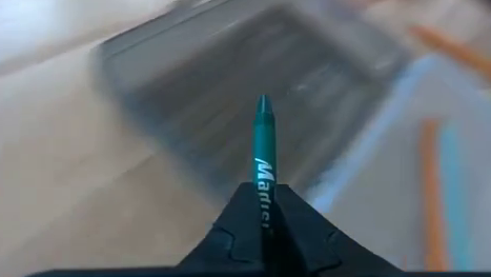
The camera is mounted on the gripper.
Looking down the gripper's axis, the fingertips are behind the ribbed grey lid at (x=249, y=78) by 5.9 in.
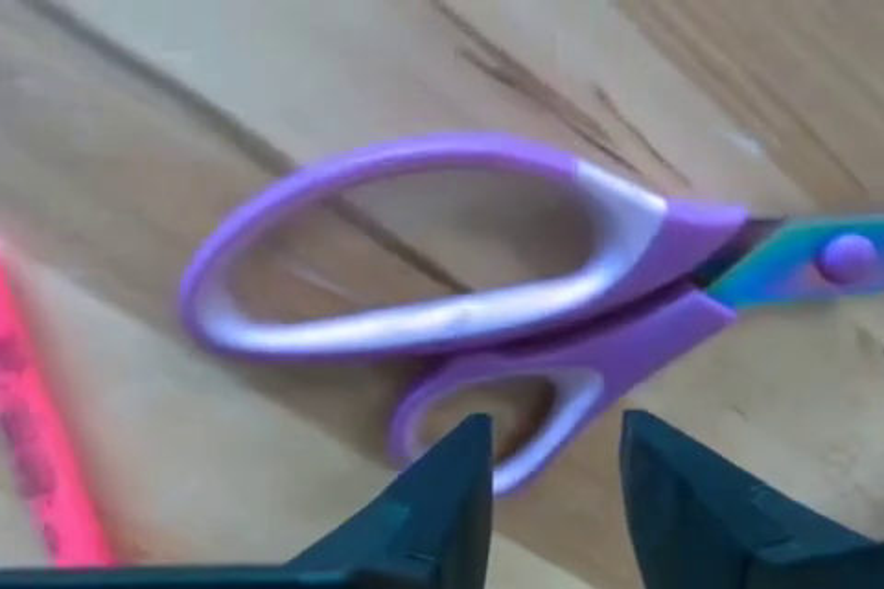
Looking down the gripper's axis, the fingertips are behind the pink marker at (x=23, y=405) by 0.6 in.
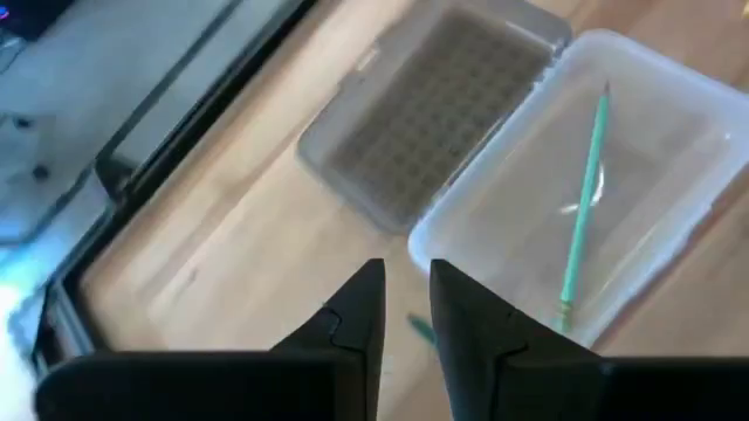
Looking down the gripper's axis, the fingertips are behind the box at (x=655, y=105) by 7.7 in.
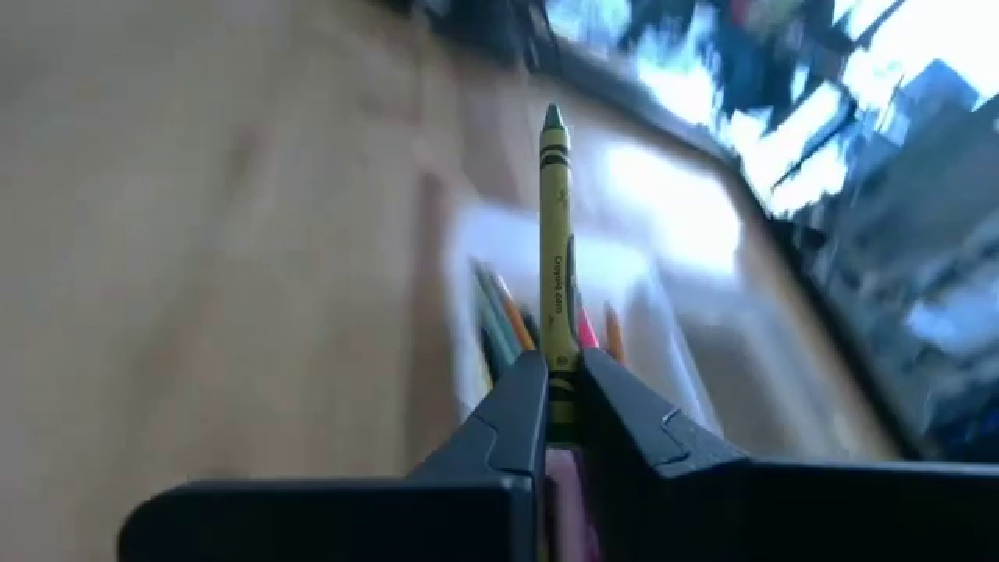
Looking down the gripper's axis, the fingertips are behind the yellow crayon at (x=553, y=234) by 0.5 in.
